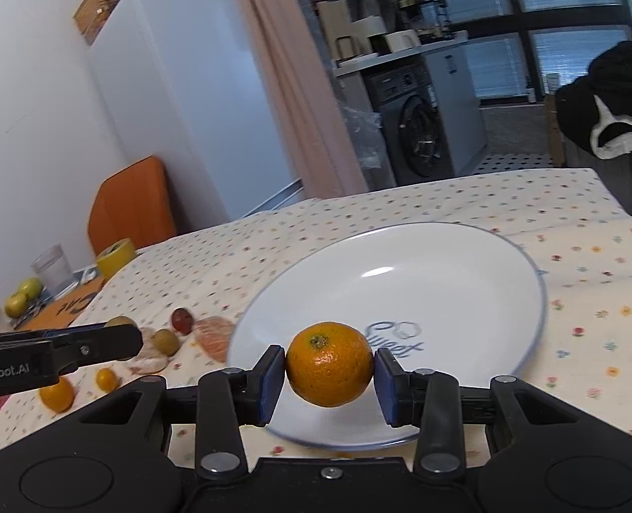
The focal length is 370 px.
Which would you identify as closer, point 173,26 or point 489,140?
point 173,26

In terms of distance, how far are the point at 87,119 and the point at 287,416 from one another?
150.3 centimetres

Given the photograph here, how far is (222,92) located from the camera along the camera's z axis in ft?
3.50

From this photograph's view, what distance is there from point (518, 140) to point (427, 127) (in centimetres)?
97.8

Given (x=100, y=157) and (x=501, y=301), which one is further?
(x=100, y=157)

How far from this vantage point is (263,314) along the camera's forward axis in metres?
0.28

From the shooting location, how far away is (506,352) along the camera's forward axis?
177 millimetres

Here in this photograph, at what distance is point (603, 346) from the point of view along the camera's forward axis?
16.9 cm

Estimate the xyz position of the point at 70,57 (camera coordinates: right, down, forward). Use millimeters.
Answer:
(-1001, -808, 1114)

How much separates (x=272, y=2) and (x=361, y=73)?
553 millimetres

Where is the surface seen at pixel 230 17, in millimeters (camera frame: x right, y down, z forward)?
(-293, -799, 1040)

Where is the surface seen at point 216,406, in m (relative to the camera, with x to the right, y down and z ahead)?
(-0.022, 0.033, 0.077)

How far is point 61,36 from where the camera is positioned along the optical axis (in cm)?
105.7

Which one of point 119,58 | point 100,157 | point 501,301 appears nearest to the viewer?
point 501,301

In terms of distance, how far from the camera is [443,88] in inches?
78.31

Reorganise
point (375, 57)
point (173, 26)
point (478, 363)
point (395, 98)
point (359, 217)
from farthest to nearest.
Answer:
1. point (395, 98)
2. point (375, 57)
3. point (173, 26)
4. point (359, 217)
5. point (478, 363)

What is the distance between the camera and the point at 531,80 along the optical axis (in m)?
2.07

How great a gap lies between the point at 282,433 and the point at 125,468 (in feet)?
0.43

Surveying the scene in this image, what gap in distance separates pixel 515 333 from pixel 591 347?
0.182 feet

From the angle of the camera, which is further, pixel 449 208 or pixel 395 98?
pixel 395 98

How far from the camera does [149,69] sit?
958 millimetres

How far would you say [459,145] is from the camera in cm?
216.5

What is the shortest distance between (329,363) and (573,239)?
0.816 feet
